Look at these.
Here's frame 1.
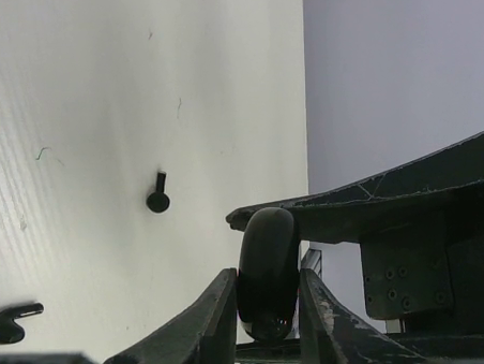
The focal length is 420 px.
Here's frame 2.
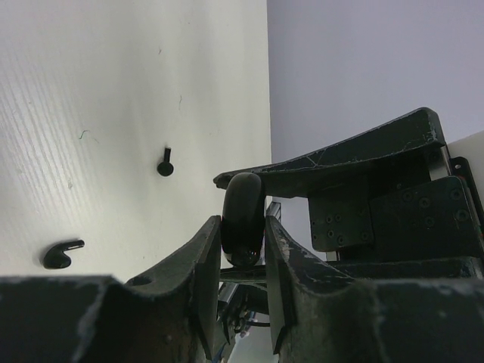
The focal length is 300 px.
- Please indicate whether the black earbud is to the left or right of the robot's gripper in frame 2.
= left
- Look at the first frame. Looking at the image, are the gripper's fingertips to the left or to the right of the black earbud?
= right
